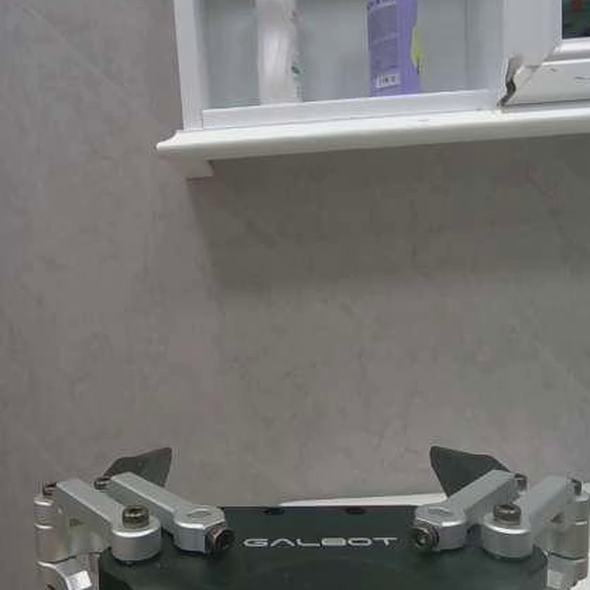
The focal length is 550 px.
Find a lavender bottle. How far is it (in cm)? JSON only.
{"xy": [394, 44], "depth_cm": 47.6}
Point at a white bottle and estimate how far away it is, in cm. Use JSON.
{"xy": [278, 83], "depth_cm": 49.6}
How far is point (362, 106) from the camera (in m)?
0.470
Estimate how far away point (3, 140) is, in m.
0.583
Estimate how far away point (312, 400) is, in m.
0.605
